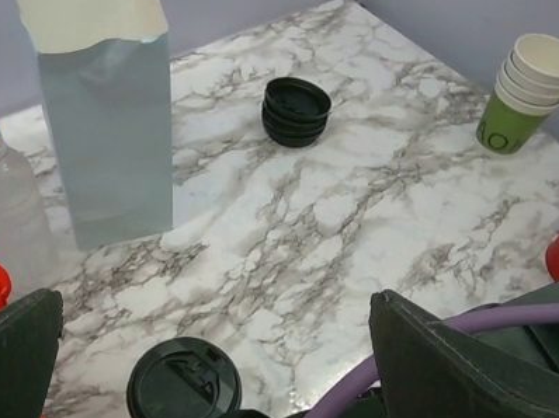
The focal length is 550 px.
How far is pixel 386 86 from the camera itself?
0.899 m

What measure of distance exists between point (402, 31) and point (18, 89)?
0.696m

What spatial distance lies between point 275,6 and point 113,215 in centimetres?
54.2

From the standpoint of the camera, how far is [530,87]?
71.9 cm

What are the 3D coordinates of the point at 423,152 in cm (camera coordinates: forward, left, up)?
(81.2, -20.5, 8.1)

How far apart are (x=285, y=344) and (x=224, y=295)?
8.8 cm

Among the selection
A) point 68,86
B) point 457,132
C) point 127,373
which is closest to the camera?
point 68,86

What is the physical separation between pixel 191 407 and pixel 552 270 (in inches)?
19.81

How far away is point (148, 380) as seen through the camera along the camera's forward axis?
41.6 cm

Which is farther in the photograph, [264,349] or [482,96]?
[482,96]

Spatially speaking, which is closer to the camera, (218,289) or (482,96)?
(218,289)

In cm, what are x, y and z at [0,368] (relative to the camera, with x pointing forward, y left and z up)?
(10.5, 5.6, -3.2)

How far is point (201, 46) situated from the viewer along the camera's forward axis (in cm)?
89.8

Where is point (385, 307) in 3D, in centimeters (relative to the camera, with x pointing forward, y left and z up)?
(13.5, -2.6, -2.4)

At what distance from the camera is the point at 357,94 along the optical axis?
0.875m

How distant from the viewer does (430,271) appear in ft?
2.217

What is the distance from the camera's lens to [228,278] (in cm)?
62.4

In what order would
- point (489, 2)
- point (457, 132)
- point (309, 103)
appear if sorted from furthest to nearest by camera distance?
point (489, 2) → point (457, 132) → point (309, 103)

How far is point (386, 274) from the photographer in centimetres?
66.2

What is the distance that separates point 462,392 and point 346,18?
0.998 m

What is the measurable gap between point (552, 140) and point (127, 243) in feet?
2.151

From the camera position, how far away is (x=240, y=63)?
0.884m

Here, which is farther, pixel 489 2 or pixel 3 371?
pixel 489 2
